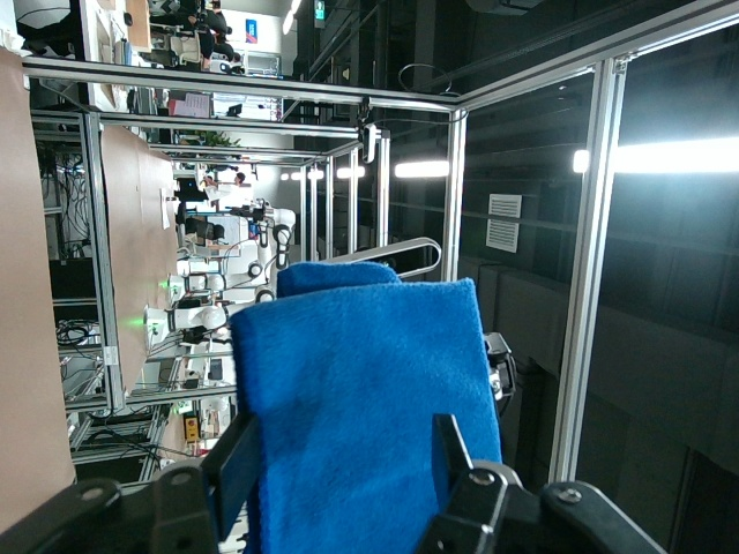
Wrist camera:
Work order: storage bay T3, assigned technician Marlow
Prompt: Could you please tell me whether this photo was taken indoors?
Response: Yes, it was taken indoors.

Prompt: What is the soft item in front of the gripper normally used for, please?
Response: Wiping and drying things

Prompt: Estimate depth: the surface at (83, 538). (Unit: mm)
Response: 95 millimetres

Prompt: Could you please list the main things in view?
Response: I can see a blue cloth, black gripper fingers, metal frames, brown tabletops, white robot arms, ceiling lights and some people in the background.

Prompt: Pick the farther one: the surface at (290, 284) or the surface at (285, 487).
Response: the surface at (290, 284)

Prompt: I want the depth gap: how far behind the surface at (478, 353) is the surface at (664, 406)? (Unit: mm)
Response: 2189 millimetres

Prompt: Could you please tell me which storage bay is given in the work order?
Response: The work order gives storage bay T3.

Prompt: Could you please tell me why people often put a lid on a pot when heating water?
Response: A lid keeps the heat in, so the water boils sooner.

